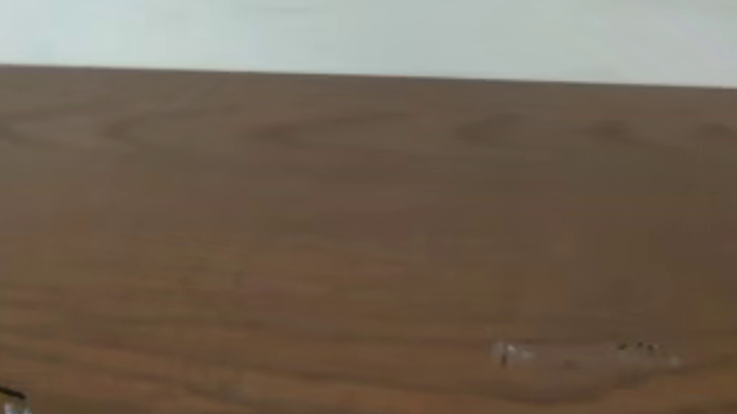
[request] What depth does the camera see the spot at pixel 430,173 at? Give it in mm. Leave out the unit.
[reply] 493
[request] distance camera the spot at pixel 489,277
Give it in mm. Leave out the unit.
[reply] 404
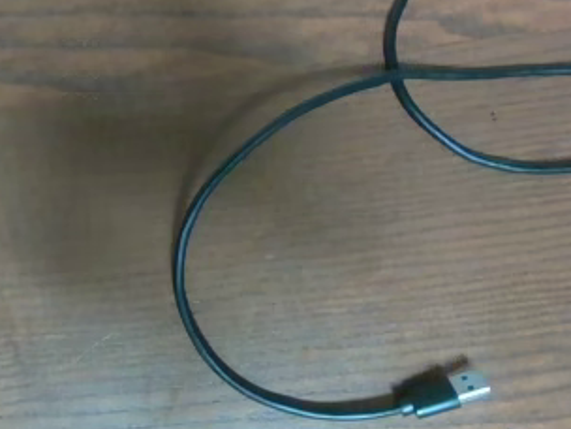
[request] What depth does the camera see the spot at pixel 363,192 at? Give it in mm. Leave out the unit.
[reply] 272
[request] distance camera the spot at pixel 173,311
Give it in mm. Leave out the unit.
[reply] 250
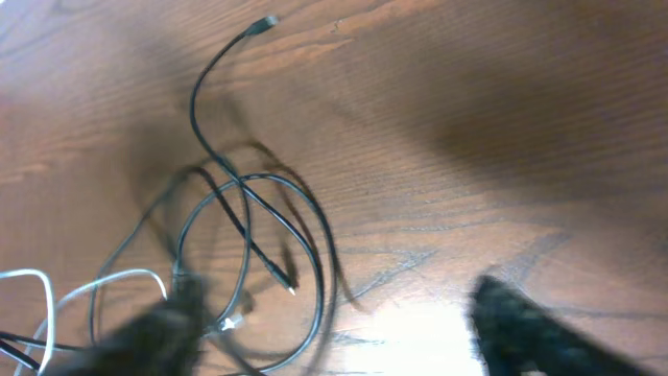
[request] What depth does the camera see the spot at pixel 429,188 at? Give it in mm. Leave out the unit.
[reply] 243
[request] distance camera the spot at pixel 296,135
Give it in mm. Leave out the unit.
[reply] 296
